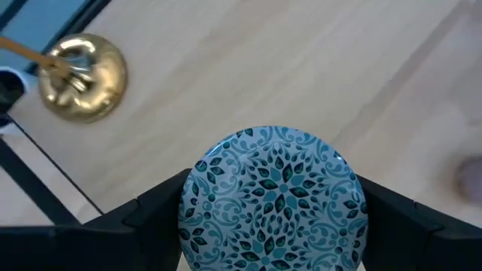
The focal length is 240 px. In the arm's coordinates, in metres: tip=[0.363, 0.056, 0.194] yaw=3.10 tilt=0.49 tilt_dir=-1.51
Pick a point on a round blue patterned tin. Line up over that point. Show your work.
Round blue patterned tin: at (273, 197)
Where the gripper would land: (265, 180)
Offset right in the picture ≈ 0.001 m
Offset up in the picture ≈ -0.004 m
Picture right, in the arm's axes = (cos(yaw), sin(yaw)) = (cos(3.10), sin(3.10)) = (-0.999, 0.042)
Picture up, in the arm's axes = (-sin(yaw), cos(yaw)) = (-0.042, -0.999)
Move = offset right × picture right + offset up × picture up = 0.001 × (-0.999, 0.042) + (-0.004) × (-0.042, -0.999) = (-0.001, 0.004) m
New position = tip + move = (0.363, 0.056) + (-0.001, 0.004) = (0.362, 0.060) m
Length of the move = √((-0.001)² + 0.004²) = 0.004 m
Already lined up (within 0.02 m)? 0.004 < 0.02, so yes
